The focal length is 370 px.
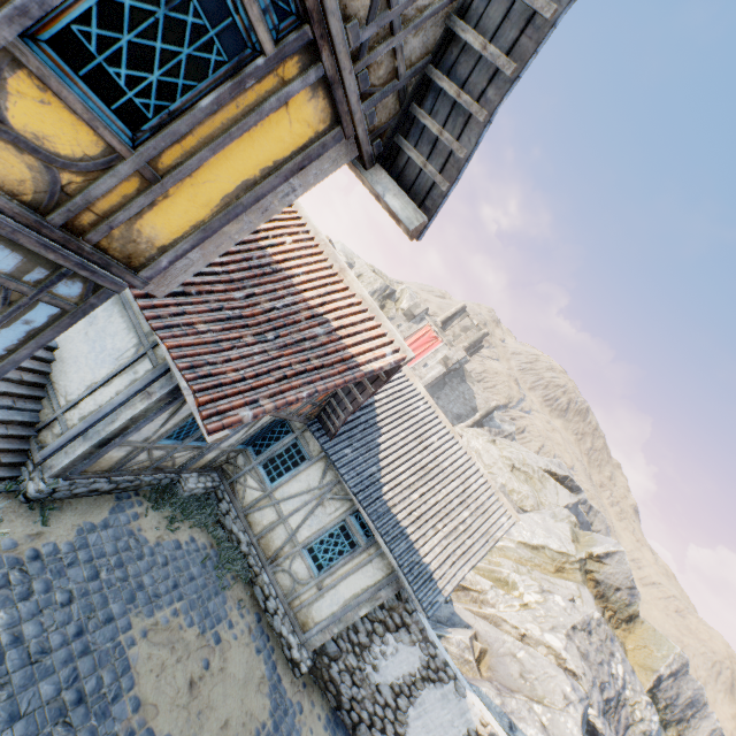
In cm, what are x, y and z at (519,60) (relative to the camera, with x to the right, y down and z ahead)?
(138, -281, 336)

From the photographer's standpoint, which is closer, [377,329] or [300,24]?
[300,24]

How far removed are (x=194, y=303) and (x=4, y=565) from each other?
4429mm

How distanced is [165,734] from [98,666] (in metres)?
1.45

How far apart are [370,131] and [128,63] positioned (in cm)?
244

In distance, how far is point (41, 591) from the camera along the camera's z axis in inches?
204

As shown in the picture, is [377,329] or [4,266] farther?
[377,329]

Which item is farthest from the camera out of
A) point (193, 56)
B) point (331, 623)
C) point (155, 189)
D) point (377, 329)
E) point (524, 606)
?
point (524, 606)

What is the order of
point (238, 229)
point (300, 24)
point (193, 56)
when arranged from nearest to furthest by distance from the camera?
point (193, 56)
point (300, 24)
point (238, 229)

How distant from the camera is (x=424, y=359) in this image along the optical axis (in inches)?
1724

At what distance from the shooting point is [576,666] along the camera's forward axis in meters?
16.3

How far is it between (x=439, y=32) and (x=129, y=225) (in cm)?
365

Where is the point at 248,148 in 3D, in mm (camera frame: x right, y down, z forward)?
(-1172, -2157, 3623)

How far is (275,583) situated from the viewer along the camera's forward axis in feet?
30.0

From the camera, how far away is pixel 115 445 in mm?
6102

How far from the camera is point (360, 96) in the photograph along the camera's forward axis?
149 inches

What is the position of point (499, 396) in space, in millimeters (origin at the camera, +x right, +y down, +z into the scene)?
(28267, 6048, 79000)

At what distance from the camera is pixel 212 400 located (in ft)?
16.9

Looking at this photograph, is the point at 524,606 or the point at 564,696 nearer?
the point at 564,696

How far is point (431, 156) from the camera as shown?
4199 mm

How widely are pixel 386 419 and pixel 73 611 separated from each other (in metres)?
7.40

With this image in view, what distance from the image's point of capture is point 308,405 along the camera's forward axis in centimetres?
853

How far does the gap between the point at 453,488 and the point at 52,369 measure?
30.0 ft
